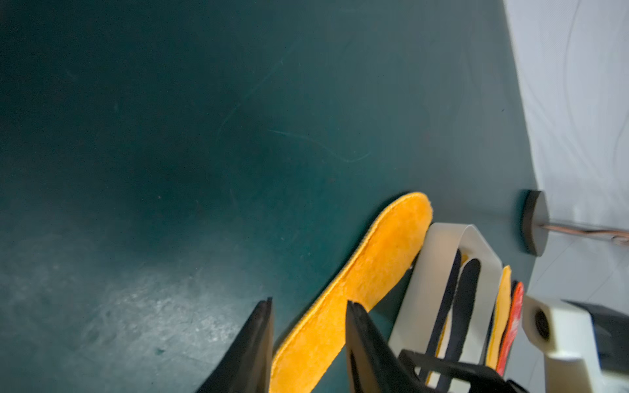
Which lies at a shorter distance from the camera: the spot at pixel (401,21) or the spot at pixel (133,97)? the spot at pixel (133,97)
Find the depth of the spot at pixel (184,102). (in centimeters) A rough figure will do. 12 centimeters
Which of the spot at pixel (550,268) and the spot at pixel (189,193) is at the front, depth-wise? the spot at pixel (189,193)
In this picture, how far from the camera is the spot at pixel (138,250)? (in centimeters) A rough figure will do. 11 centimeters
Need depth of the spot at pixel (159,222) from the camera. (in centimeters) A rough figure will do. 12 centimeters
